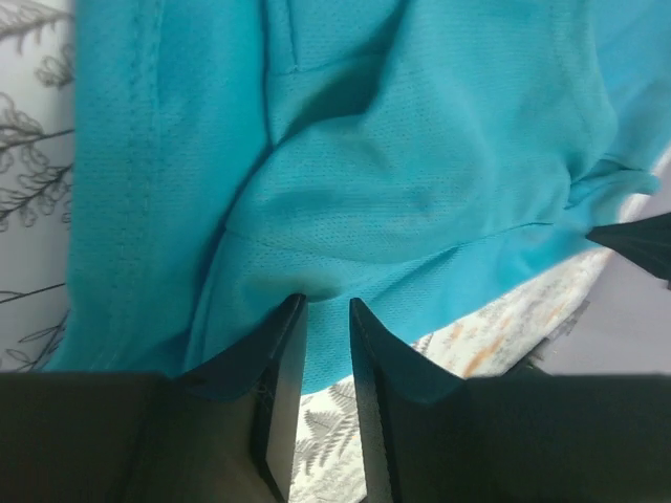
- farther target (the spot at (21, 398), the spot at (184, 209)): the spot at (184, 209)
- camera-to-spot at (587, 294) distance: 81.6 centimetres
- measured depth of the spot at (501, 140): 16.5 centimetres
- range the spot at (484, 109) to the spot at (184, 209): 11.0 centimetres
- distance from the spot at (444, 308) to the spot at (281, 79): 14.8 centimetres
- the spot at (281, 79) depth (from camera): 9.8 centimetres
- sensor-to-spot at (484, 109) distance: 14.6 centimetres
- the spot at (444, 308) range from camera: 20.8 centimetres
